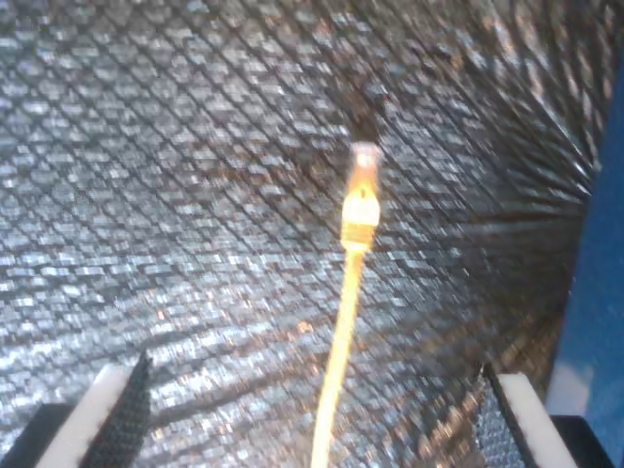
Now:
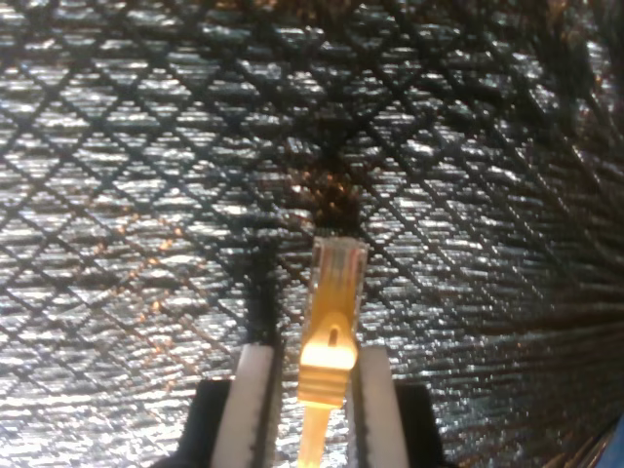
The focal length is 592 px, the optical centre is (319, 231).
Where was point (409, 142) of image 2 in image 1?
[403, 85]
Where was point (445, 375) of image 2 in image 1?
[436, 255]
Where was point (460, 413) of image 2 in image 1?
[449, 291]
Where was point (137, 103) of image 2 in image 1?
[257, 59]
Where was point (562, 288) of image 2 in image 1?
[505, 190]
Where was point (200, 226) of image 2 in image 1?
[284, 137]
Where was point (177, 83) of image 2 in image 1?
[278, 47]
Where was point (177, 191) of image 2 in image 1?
[273, 114]
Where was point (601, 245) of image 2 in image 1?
[526, 158]
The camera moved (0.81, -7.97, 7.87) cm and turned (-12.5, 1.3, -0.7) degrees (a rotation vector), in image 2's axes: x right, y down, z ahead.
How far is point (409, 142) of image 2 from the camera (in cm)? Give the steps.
Match in image 1: (403, 85)
Lens distortion: small
Without the rotation = (403, 85) rotated by (12.5, -1.3, 0.7) degrees = (398, -60)
Disparity in y = -60 - 142 = -202 px
Pixels from centre = -60 - 231 = -291 px
Depth = (focal length * move down - pixels from centre * move ahead) / disparity = (592 * (-7.97) - (-291) * 7.87) / (-202) = (-4718.24 - (-2290.17)) / (-202) = -2428.07 / (-202) = 12.0 cm
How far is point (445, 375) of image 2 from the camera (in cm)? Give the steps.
Match in image 1: (436, 255)
Lens distortion: small
Without the rotation = (436, 255) rotated by (12.5, -1.3, 0.7) degrees = (424, 126)
Disparity in y = 126 - 375 = -249 px
Pixels from centre = 126 - 231 = -105 px
Depth = (focal length * move down - pixels from centre * move ahead) / disparity = (592 * (-7.97) - (-105) * 7.87) / (-249) = (-4718.24 - (-826.35)) / (-249) = -3891.89 / (-249) = 15.6 cm
